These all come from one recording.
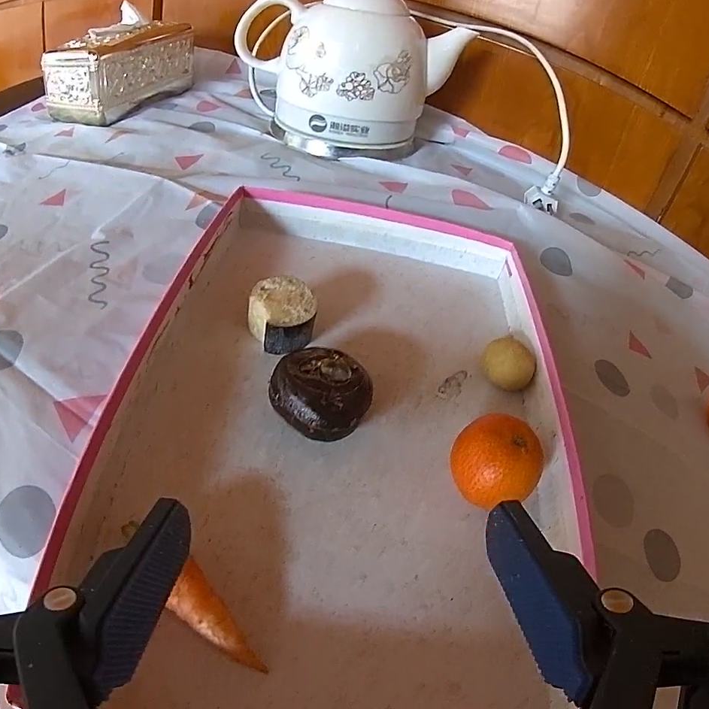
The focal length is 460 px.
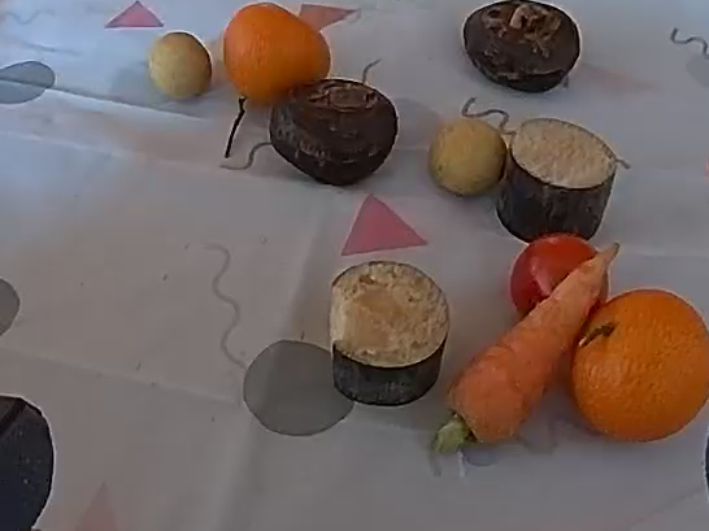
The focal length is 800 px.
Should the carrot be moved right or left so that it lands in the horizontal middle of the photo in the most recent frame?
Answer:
left
